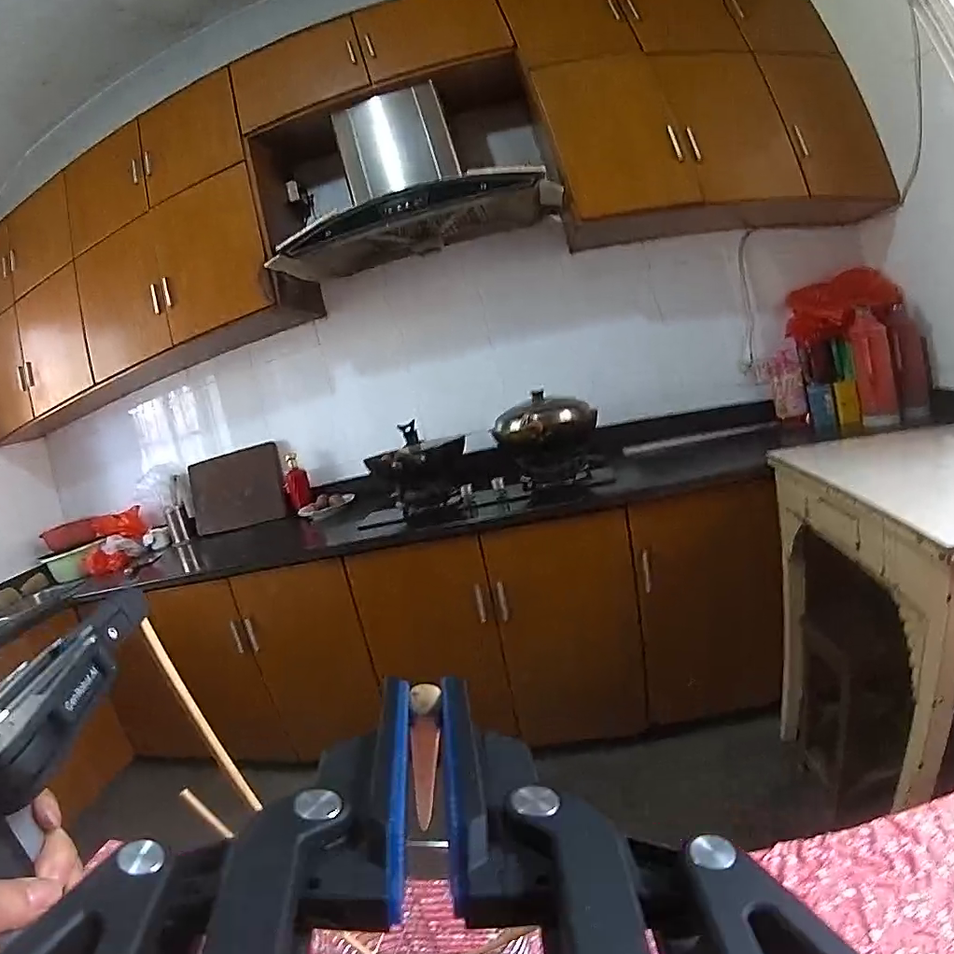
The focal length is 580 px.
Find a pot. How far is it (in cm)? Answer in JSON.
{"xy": [543, 425], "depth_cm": 152.1}
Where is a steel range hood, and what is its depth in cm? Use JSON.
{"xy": [418, 202], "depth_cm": 134.1}
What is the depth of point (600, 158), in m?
1.253
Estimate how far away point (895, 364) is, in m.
1.210
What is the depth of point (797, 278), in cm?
151.7
